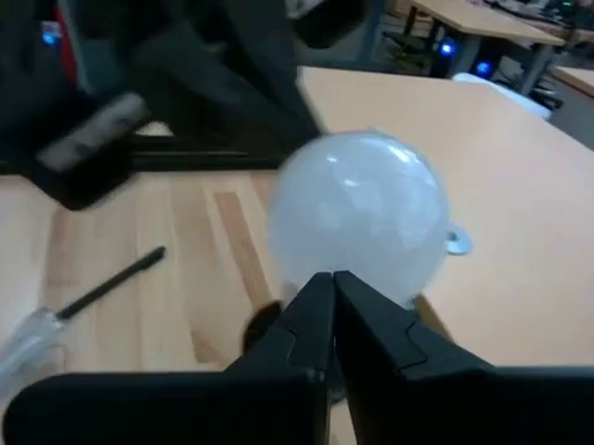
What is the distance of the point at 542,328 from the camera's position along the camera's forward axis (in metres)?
0.474

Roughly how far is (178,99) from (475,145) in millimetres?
823

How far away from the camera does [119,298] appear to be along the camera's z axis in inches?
16.03

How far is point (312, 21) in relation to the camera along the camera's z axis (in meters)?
0.214

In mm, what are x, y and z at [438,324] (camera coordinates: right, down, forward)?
(162, 116, 454)

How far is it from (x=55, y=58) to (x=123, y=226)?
357mm

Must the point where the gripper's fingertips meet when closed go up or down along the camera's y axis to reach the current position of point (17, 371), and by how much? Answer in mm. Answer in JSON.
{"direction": "down", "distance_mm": 106}

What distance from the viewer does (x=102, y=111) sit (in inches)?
6.66

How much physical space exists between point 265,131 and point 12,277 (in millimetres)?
382

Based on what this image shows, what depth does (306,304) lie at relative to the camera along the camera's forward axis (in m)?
0.082

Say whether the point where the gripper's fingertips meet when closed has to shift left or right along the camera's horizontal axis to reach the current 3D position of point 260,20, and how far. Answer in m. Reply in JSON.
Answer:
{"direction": "left", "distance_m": 0.027}

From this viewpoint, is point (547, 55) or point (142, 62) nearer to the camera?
point (142, 62)

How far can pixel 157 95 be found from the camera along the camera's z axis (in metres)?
0.163

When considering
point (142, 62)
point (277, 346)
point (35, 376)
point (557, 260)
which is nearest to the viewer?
point (277, 346)

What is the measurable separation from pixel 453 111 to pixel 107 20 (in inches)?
38.03

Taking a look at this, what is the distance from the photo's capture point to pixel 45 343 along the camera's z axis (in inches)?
14.09

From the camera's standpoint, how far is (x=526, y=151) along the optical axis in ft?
2.905

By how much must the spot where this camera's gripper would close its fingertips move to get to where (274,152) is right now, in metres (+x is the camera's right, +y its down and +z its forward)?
(-0.022, -0.045, 0.050)

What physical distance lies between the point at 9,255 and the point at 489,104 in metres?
1.135

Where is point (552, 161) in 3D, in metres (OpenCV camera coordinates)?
(0.567, -0.136, 0.871)

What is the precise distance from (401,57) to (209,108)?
3971mm

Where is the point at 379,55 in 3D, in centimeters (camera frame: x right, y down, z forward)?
(76.2, -154.6, 366.5)

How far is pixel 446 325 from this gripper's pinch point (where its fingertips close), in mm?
387

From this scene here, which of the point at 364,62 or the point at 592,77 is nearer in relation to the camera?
the point at 592,77

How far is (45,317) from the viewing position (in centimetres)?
37.5

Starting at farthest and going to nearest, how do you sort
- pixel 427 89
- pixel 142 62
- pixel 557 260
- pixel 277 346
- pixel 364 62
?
1. pixel 364 62
2. pixel 427 89
3. pixel 557 260
4. pixel 142 62
5. pixel 277 346

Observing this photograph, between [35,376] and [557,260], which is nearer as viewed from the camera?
[35,376]
